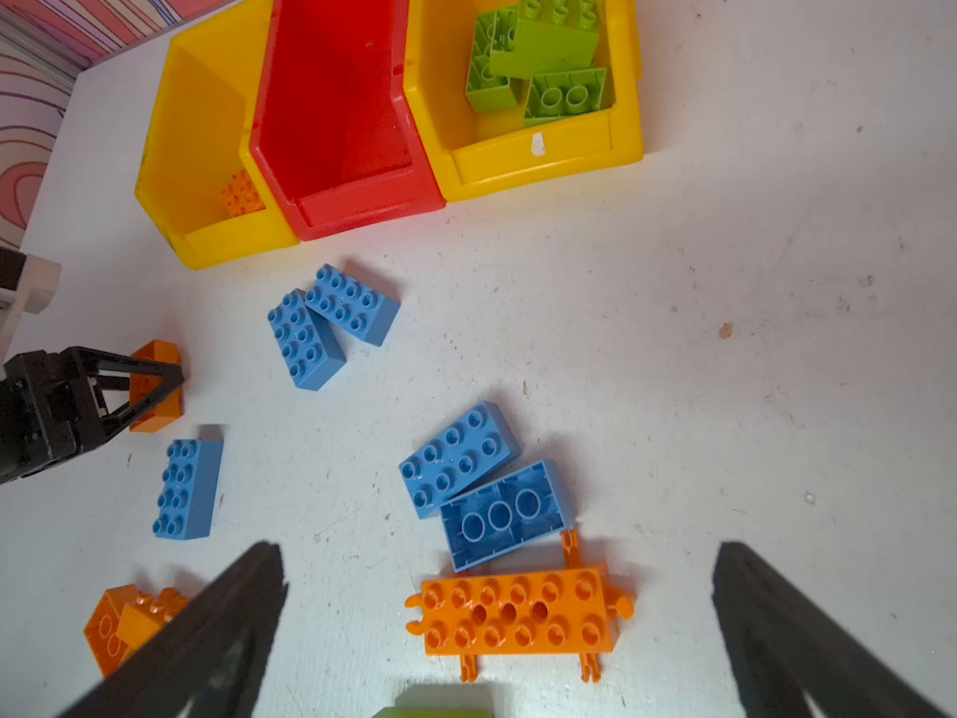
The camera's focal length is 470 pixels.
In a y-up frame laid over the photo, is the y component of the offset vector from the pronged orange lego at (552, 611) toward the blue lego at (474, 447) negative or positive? Positive
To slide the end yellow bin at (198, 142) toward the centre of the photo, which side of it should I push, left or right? Left
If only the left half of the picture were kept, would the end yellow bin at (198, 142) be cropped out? No
